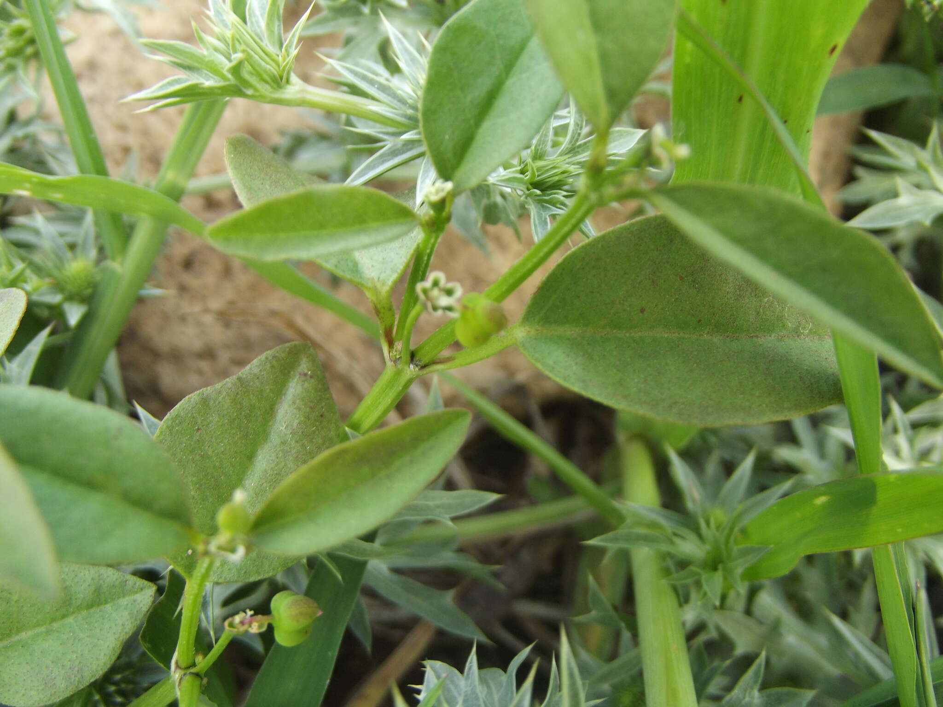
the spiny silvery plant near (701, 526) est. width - 2.1 centimeters.
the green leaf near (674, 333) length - 2.3 centimeters.
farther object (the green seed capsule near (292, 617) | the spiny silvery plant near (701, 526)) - The spiny silvery plant.
